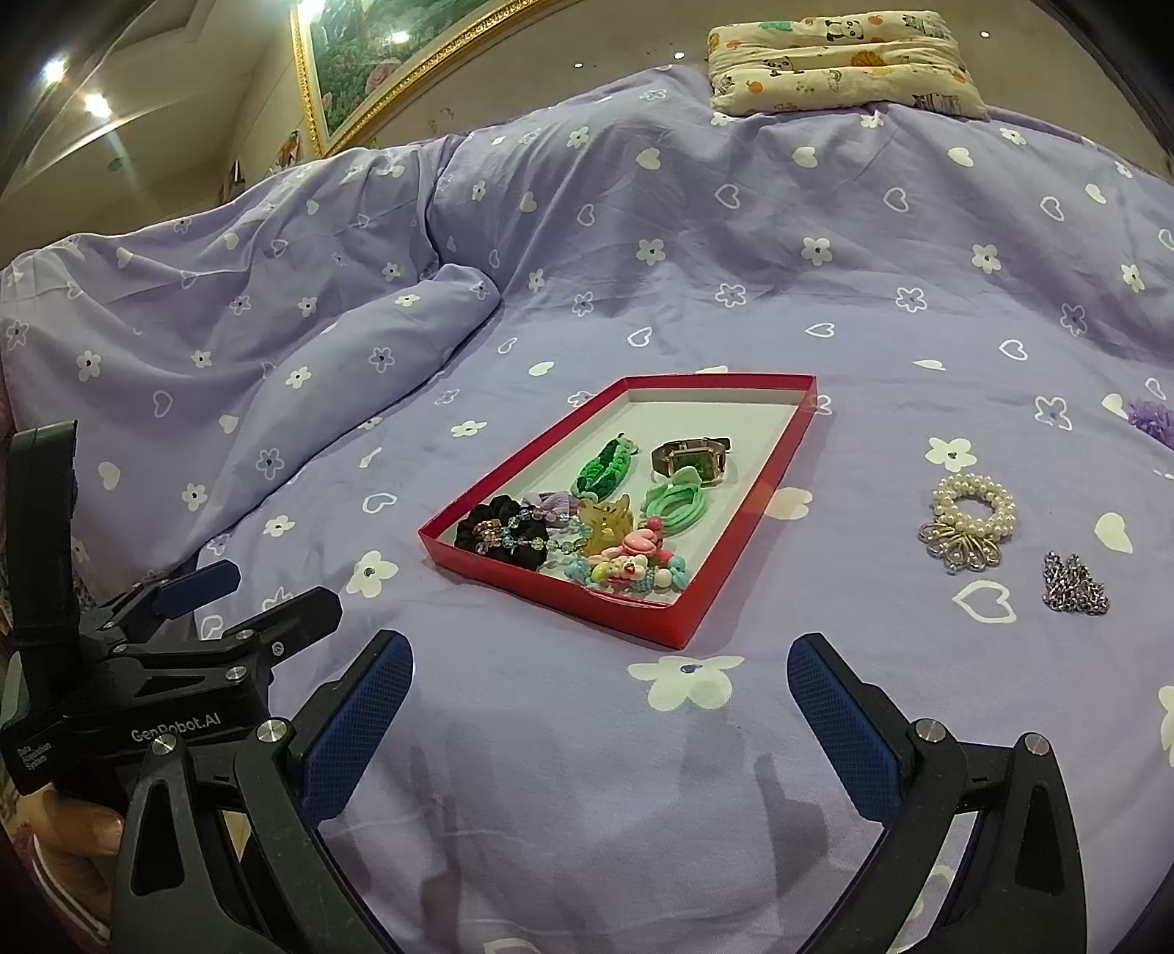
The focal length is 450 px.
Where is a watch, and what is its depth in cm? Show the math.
Pixel: (703, 452)
Endpoints: (651, 459), (725, 462)
Size in pixels = √((725 − 651)² + (462 − 459)²) = 74 px
True size ≈ 5.4 cm
Distance from the camera = focal length × true size / size in pixels = 450 × 5.4 / 74 = 32.8 cm
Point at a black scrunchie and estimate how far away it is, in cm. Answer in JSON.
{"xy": [503, 508], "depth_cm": 31.8}
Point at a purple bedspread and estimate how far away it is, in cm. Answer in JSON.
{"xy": [935, 332], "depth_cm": 37.6}
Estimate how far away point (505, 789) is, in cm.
13.4
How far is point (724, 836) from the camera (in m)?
0.10
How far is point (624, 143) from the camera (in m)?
0.53
